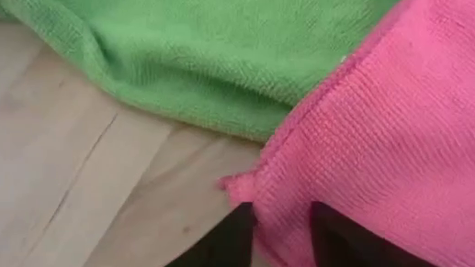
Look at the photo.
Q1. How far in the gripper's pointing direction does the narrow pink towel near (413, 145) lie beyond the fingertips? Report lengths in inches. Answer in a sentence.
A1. The forward offset of the narrow pink towel from the gripper's fingertips along the gripper's pointing direction is 0.2 inches.

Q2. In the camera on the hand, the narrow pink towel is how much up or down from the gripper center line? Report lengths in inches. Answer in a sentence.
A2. The vertical component of the narrow pink towel's offset from the gripper axis, in the wrist image, is 1.0 inches up.

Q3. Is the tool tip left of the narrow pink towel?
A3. yes

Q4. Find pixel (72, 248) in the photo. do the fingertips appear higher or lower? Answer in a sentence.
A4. The fingertips are higher in the photo.

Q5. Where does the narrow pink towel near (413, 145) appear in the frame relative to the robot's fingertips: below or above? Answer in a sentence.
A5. The narrow pink towel near (413, 145) appears above the robot's fingertips in the frame.

